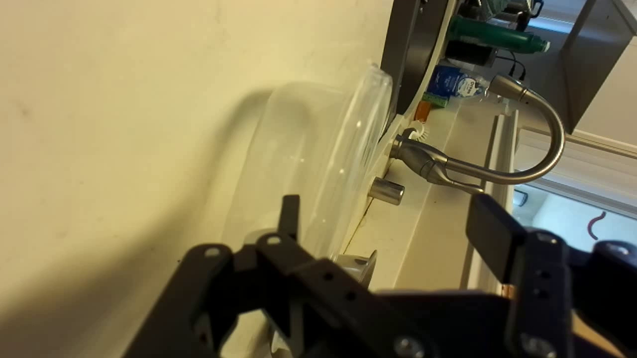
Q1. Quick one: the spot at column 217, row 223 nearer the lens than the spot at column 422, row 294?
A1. no

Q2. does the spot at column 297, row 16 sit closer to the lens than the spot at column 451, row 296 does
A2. no

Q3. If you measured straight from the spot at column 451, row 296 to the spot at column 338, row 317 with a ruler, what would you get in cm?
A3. 3.4 cm

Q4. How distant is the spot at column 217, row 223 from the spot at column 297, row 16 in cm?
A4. 13.6 cm

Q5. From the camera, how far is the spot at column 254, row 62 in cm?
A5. 19.7 cm

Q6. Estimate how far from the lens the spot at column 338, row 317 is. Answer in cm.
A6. 8.0 cm

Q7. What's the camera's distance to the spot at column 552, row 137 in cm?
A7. 78.8 cm

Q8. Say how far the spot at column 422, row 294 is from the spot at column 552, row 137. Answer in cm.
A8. 84.6 cm

